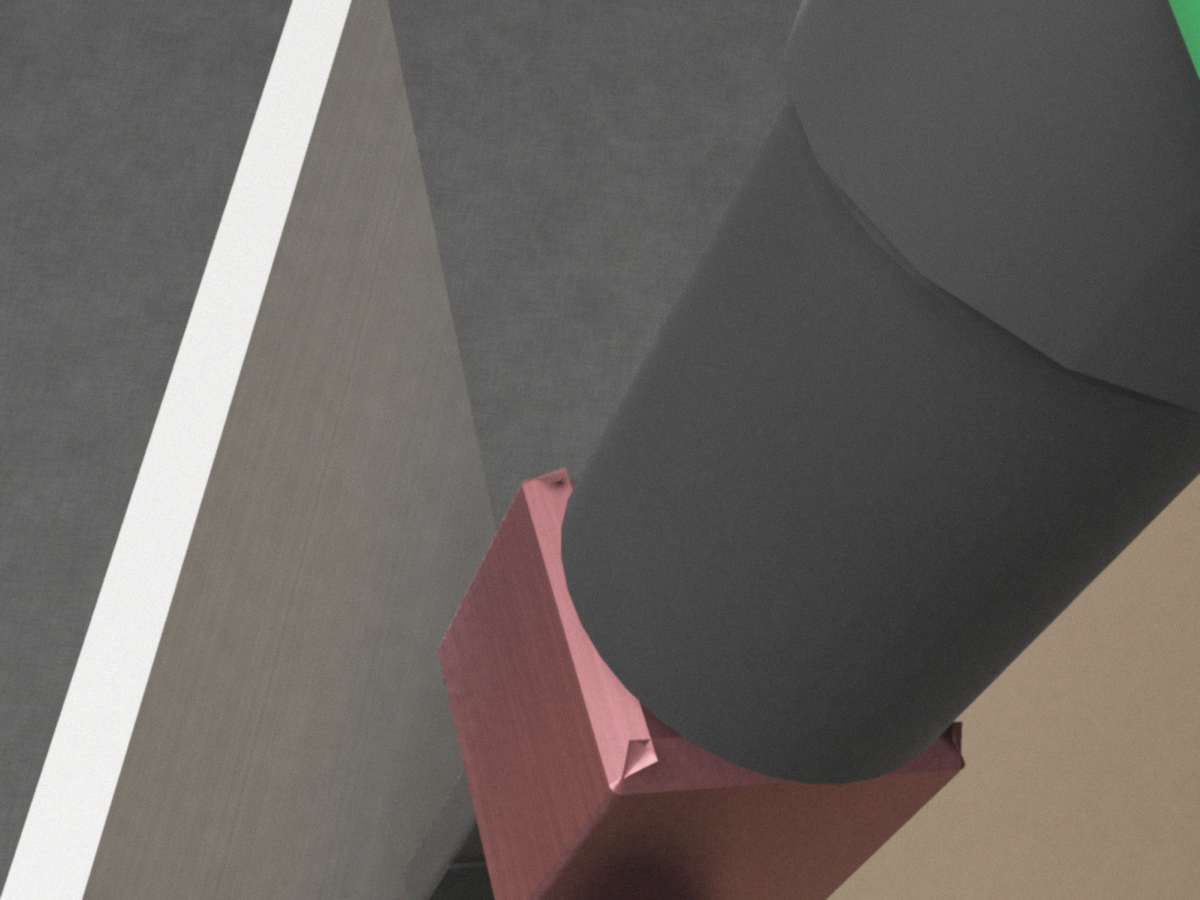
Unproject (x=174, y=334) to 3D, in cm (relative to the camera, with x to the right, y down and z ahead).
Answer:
(-48.5, -13.2, 170.5)

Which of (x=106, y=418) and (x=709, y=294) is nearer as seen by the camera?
(x=709, y=294)

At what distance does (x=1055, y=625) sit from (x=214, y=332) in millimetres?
416

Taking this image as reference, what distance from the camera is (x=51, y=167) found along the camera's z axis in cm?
183.1

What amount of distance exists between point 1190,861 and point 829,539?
0.554m

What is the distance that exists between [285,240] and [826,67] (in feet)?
1.185

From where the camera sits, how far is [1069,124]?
0.115m

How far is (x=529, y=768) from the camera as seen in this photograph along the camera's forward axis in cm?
20.0

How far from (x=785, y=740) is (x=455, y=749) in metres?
0.741

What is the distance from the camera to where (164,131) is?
1854 mm

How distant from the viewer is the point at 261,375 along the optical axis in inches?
18.24

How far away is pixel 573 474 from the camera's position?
1600 millimetres

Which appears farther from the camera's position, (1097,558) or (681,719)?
(681,719)

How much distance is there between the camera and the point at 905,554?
0.489ft

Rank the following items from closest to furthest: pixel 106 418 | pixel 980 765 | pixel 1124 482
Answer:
pixel 1124 482, pixel 980 765, pixel 106 418

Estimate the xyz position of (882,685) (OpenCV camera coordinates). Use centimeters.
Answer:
(3.1, 2.6, 16.4)

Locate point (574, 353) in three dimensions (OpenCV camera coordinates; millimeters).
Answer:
(-29, -108, 1676)

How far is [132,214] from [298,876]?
1376 millimetres

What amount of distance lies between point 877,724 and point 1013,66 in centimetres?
8.2

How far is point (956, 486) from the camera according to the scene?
0.465ft

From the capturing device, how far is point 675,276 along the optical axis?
5.654 ft

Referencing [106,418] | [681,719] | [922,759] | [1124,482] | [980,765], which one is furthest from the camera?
[106,418]
